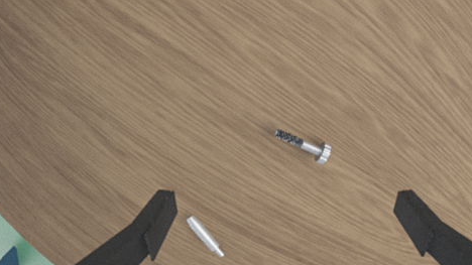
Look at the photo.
How far is the bolt @ (x=304, y=144) in front of your fingers, counting only the gripper's forward direction in centimetres? Answer: 5.0 cm
How far is pixel (x=36, y=158) in front of your fingers, counting only the gripper's forward direction in centimetres? Answer: 6.8 cm
How far is the plug @ (x=204, y=235) in front of your fingers, counting only the gripper's forward direction in centimetres? Answer: 5.6 cm
How far is pixel (x=57, y=214) in front of your fingers, counting only the gripper's forward direction in centimetres? Answer: 7.0 cm
How far is pixel (x=280, y=134) in front of your fingers, counting only the gripper's forward direction in centimetres? Answer: 5.0 cm
